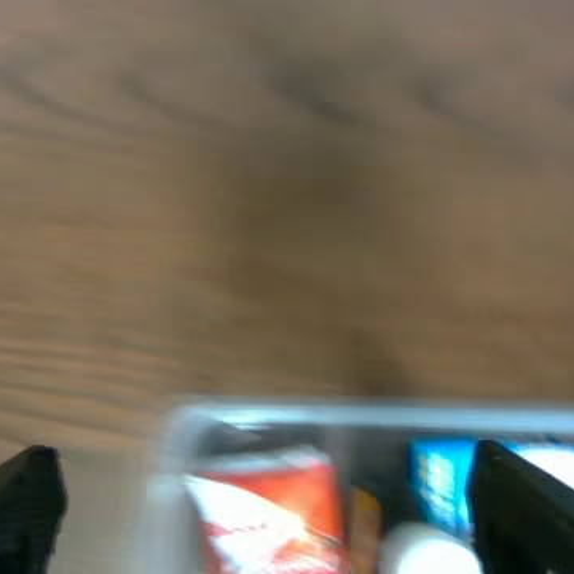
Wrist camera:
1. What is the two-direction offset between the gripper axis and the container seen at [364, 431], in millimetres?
Right by 66 millimetres, then down by 138 millimetres
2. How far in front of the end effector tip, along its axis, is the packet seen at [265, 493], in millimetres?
114 millimetres
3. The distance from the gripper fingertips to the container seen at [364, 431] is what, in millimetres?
225 millimetres
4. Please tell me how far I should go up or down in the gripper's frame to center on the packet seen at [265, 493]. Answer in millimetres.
Down by 131 millimetres
